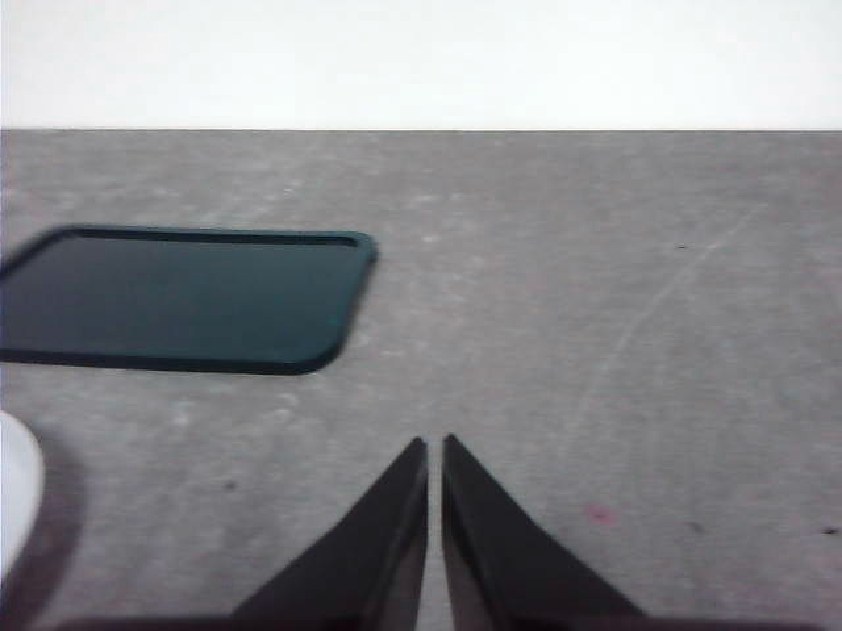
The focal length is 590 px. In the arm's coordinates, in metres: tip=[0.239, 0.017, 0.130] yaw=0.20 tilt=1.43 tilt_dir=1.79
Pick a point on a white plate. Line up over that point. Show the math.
White plate: at (21, 460)
Going straight down, the gripper lands: below the picture
Offset right in the picture ≈ -0.192 m
Offset up in the picture ≈ 0.106 m
Picture right, in the arm's axes = (cos(yaw), sin(yaw)) = (cos(0.20), sin(0.20)) = (0.980, 0.199)
Picture up, in the arm's axes = (-sin(yaw), cos(yaw)) = (-0.199, 0.980)
Move = offset right · picture right + offset up · picture up = -0.192 · (0.980, 0.199) + 0.106 · (-0.199, 0.980) = (-0.209, 0.066) m
Target = tip + move = (0.239, 0.017) + (-0.209, 0.066) = (0.030, 0.083) m
Length of the move = √((-0.209)² + 0.066²) = 0.219 m
Lined up to begin with (within 0.02 m)? 0.219 ≥ 0.02, so no
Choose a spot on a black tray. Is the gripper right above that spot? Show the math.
Black tray: at (220, 301)
Going straight down, the gripper lands: below the picture
Offset right in the picture ≈ -0.144 m
Offset up in the picture ≈ 0.245 m
Picture right, in the arm's axes = (cos(yaw), sin(yaw)) = (cos(0.20), sin(0.20)) = (0.980, 0.199)
Picture up, in the arm's axes = (-sin(yaw), cos(yaw)) = (-0.199, 0.980)
Move = offset right · picture right + offset up · picture up = -0.144 · (0.980, 0.199) + 0.245 · (-0.199, 0.980) = (-0.190, 0.211) m
Target = tip + move = (0.239, 0.017) + (-0.190, 0.211) = (0.049, 0.228) m
Length of the move = √((-0.190)² + 0.211²) = 0.284 m
Lined up (within 0.02 m)? 0.284 ≥ 0.02, so no
